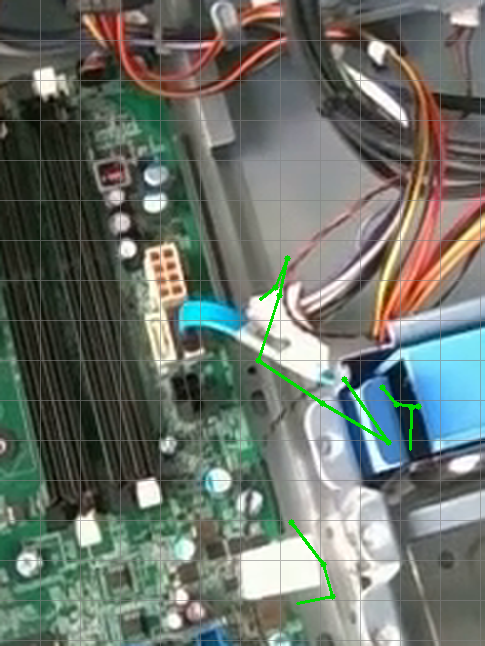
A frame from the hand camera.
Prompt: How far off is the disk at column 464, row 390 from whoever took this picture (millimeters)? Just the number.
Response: 183

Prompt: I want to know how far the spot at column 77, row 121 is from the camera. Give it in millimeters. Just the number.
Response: 358

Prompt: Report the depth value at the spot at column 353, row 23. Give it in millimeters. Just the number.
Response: 315

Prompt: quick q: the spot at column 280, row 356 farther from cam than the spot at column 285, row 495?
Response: No

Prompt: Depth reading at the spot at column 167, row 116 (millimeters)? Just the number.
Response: 358

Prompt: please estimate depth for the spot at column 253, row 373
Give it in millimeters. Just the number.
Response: 344

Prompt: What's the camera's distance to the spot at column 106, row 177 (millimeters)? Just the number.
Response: 345

